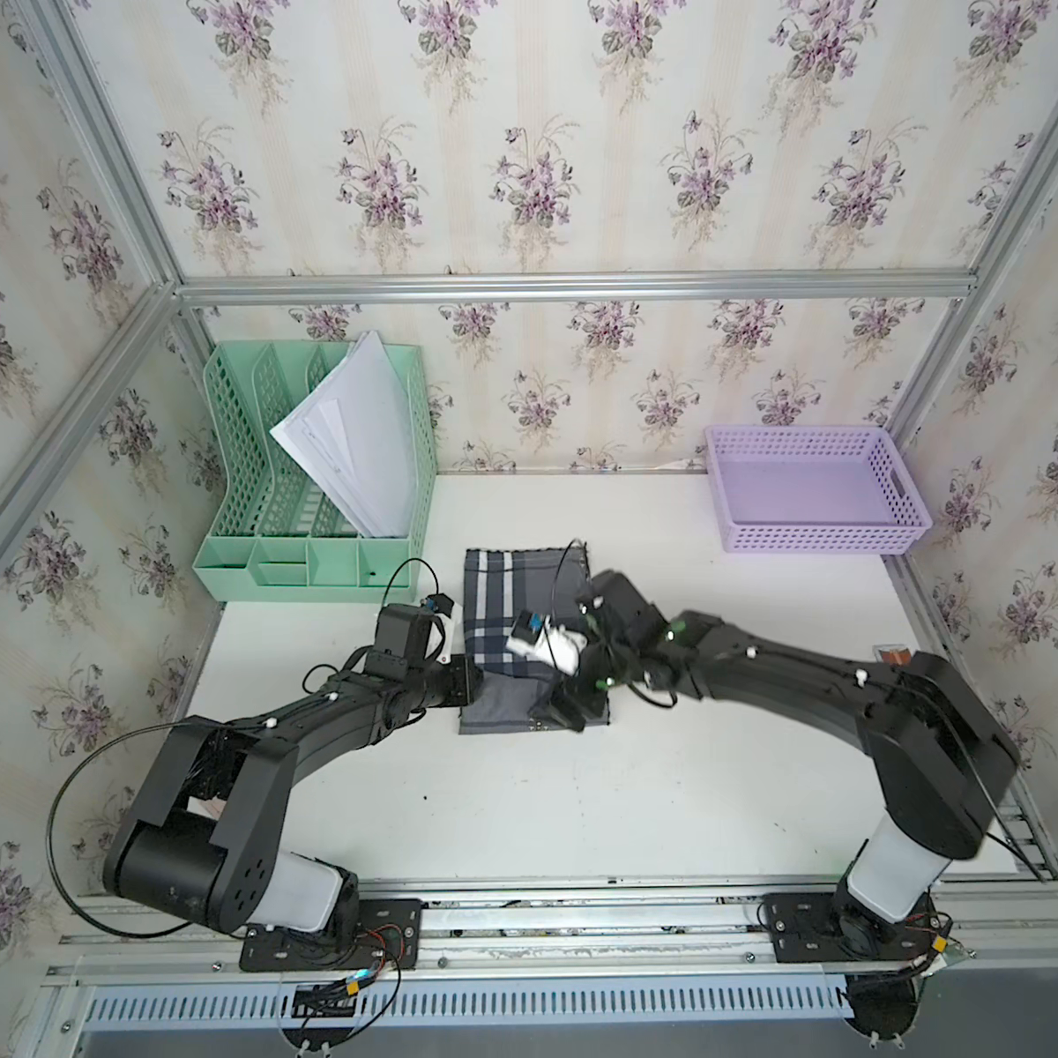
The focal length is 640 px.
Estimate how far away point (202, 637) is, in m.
1.055
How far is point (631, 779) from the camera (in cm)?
87.2
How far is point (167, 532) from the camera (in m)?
0.978
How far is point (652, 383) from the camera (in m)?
1.141
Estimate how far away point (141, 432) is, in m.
0.918
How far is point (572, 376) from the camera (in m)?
1.120
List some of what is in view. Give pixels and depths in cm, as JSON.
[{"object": "purple plastic basket", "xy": [778, 488], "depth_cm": 123.3}, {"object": "white paper sheets", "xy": [357, 428], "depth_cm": 96.3}, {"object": "small circuit board", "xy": [337, 998], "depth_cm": 72.0}, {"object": "green mesh file organizer", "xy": [286, 533], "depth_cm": 112.3}]
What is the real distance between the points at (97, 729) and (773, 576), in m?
1.008
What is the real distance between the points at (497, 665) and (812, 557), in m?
0.566
